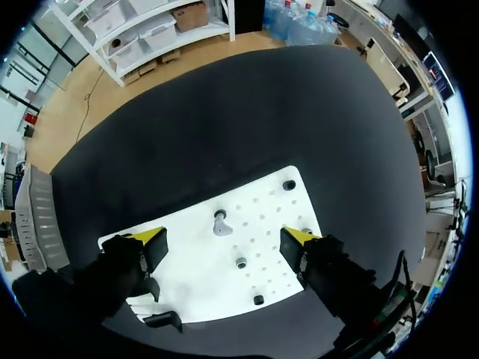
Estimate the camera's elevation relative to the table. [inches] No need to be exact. 7
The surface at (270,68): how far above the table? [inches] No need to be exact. 0
